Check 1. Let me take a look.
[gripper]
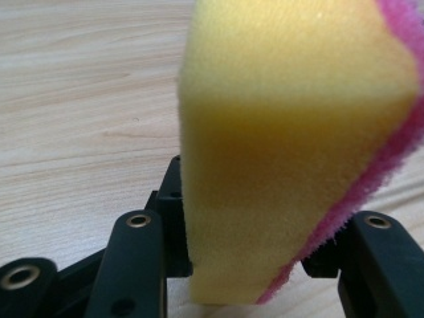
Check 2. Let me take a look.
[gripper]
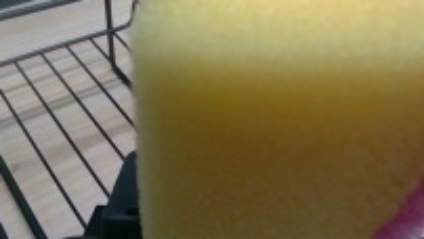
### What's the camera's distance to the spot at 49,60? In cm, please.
Maybe 34.6 cm.

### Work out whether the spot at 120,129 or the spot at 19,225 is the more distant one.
It's the spot at 120,129.

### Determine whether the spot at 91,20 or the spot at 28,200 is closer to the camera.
That would be the spot at 28,200.

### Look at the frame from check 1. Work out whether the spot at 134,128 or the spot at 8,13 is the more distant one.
That would be the spot at 8,13.

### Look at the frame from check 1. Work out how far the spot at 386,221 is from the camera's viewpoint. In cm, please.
About 7.3 cm from the camera.

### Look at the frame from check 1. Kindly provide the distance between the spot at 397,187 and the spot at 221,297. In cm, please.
approx 13.7 cm

